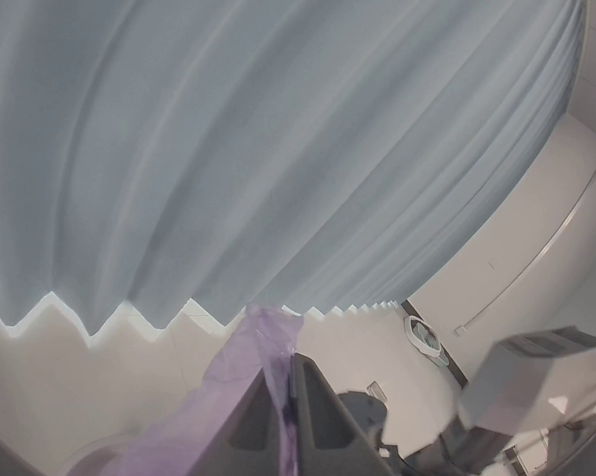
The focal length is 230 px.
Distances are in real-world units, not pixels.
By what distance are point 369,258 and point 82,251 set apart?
34.76 inches

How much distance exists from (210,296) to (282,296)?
0.25 m

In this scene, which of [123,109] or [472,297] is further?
[472,297]

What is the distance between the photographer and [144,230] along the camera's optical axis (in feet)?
1.13

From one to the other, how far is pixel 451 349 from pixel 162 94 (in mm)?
2582

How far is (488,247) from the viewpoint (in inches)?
67.21

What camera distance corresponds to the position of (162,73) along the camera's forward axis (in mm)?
187

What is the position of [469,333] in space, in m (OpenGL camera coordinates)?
(1.582, -0.865, -1.752)

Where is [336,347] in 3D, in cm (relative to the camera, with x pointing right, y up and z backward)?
(18.3, -50.2, -99.3)

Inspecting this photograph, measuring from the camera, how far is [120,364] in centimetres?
38.9

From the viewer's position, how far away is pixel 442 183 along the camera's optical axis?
75.6 centimetres

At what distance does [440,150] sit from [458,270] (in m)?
1.71

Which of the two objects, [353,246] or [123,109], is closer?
[123,109]

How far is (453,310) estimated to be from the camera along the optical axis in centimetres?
185.5

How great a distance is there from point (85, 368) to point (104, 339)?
85 millimetres

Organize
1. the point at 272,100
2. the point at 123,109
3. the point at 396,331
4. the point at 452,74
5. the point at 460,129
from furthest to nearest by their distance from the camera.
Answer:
the point at 396,331 > the point at 460,129 > the point at 452,74 > the point at 272,100 > the point at 123,109

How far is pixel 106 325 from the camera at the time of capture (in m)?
0.42

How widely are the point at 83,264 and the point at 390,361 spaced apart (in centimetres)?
145.6

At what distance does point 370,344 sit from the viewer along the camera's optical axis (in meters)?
1.22

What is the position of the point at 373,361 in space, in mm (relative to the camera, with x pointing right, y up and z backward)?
(408, -646, -1104)

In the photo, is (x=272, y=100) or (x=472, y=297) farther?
(x=472, y=297)

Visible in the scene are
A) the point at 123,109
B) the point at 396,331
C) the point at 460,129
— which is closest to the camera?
the point at 123,109

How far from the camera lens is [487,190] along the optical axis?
112.7cm
